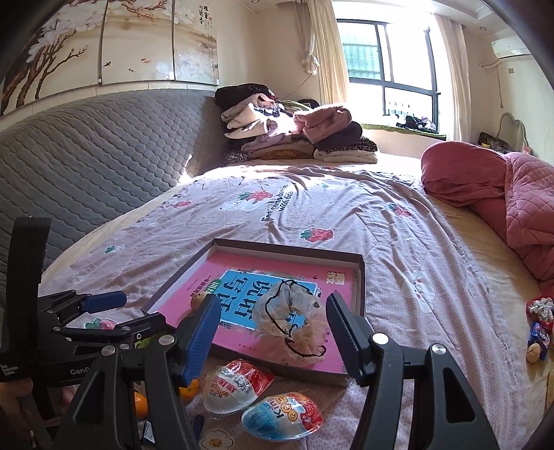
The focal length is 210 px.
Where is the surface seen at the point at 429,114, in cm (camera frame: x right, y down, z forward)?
(239.8, -198.7, 217.5)

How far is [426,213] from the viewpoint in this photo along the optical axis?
476mm

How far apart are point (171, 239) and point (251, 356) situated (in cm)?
40.3

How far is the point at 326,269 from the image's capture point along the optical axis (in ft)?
1.182

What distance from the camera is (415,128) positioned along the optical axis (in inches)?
81.48

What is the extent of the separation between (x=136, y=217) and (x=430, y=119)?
3.774m

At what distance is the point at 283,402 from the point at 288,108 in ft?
6.153

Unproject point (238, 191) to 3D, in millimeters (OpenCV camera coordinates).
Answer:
(-128, -178, 726)

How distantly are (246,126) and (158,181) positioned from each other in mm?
677

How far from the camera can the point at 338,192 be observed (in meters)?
0.650

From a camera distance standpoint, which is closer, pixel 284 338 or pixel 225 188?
pixel 284 338

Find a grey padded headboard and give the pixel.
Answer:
(97, 152)

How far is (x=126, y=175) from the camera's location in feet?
2.344

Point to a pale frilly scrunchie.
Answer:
[291,322]

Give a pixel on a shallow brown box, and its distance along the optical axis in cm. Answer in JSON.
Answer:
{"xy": [362, 277], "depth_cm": 31.3}

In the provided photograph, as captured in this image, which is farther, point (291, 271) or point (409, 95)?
point (409, 95)

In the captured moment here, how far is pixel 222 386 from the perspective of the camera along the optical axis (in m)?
0.153

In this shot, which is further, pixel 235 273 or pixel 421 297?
pixel 235 273

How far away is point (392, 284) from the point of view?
0.313 metres

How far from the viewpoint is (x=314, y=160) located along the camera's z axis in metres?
1.163
